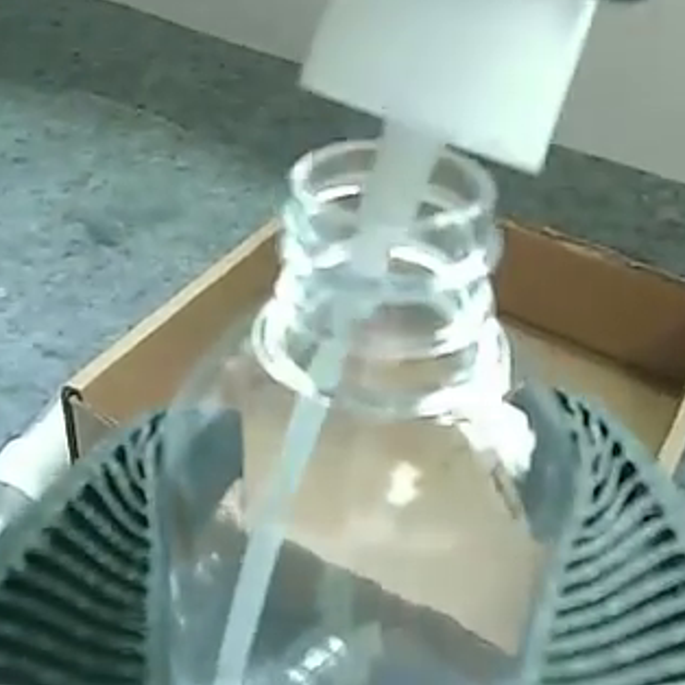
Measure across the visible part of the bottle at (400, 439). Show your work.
Actual span: about 4.3 cm
Endpoints: (160, 439), (568, 439)
Apparent span = 568 - 160 = 408 px
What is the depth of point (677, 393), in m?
0.347
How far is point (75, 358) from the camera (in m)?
0.341
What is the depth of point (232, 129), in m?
0.476
